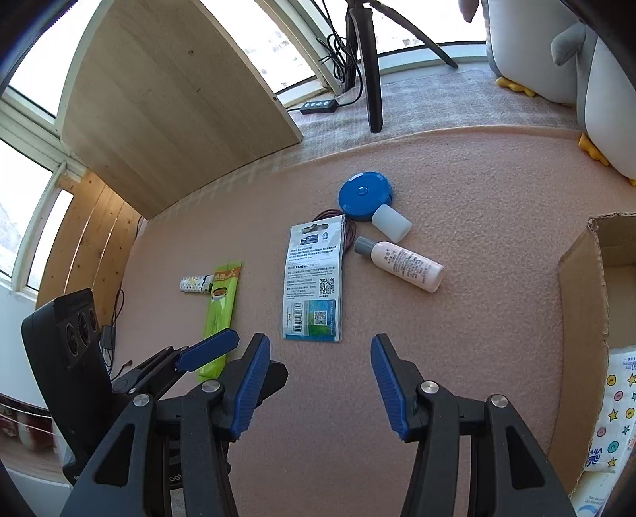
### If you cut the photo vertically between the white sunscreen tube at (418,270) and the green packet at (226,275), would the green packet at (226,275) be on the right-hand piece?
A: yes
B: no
B

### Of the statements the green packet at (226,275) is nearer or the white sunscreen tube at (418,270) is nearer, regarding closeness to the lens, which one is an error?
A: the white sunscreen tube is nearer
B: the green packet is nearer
B

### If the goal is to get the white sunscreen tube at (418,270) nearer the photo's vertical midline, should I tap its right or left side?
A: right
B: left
A

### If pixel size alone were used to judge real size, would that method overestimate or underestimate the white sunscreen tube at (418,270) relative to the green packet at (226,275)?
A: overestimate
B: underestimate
A

